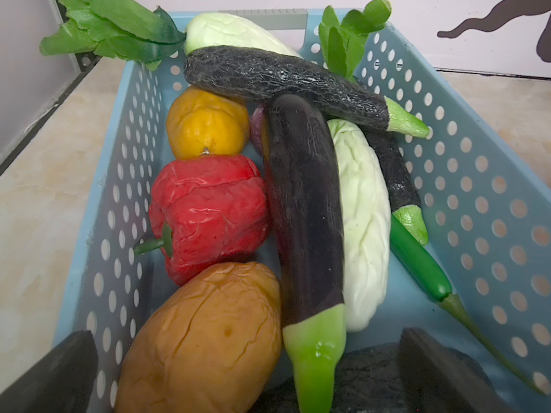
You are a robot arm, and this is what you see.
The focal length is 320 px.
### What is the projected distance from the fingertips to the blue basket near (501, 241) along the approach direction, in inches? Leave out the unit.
2.8

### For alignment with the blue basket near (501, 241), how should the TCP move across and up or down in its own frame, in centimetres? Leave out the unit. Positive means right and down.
(13.8, 2.2)

